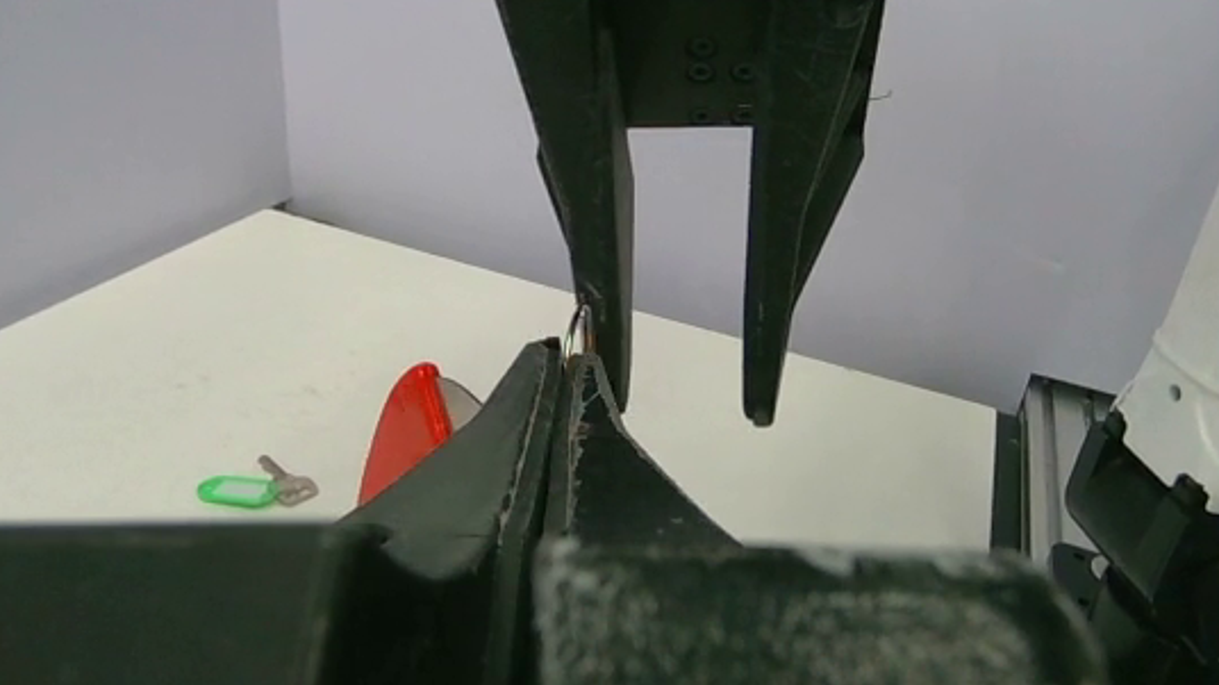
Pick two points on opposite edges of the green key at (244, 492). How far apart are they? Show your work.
Actual span ≈ 4.8 cm
Opposite edges: (199, 488), (278, 495)
Apparent span = √((278 - 199)² + (495 - 488)²) = 79 px
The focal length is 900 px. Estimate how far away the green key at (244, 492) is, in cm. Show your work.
Distance = focal length · actual span / apparent span = 900 · 4.8 / 79 = 54.7 cm
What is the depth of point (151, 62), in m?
0.756
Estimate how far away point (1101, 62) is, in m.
0.611
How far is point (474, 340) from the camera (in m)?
0.709
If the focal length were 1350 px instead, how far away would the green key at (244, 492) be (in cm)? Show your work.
Distance = focal length · actual span / apparent span = 1350 · 4.8 / 79 = 82.0 cm
